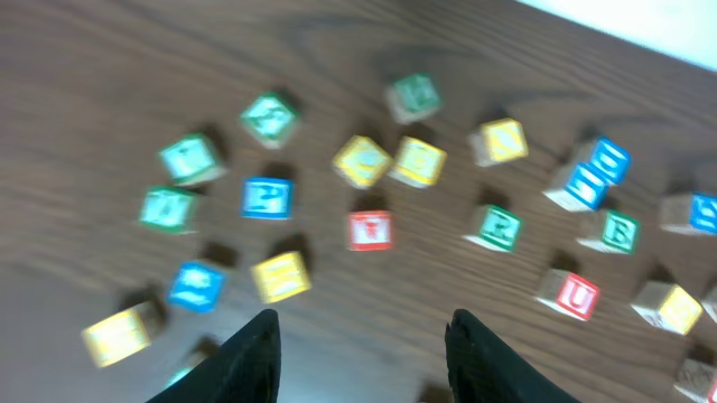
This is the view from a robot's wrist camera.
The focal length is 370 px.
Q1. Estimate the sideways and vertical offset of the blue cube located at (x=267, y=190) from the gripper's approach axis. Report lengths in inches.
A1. 2.8 inches left and 1.6 inches down

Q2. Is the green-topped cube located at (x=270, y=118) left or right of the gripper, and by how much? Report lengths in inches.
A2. 2.7 inches left

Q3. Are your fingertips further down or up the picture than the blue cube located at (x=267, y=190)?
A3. down

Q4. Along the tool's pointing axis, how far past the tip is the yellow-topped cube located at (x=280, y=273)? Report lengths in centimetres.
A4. 14.9 centimetres

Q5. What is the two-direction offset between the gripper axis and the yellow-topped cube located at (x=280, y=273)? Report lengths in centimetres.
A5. 6.0 centimetres left and 9.6 centimetres down

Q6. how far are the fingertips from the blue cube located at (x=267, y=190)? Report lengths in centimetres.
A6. 19.7 centimetres

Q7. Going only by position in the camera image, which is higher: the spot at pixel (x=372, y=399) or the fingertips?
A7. the fingertips

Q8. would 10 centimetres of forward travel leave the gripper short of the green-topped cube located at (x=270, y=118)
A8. yes

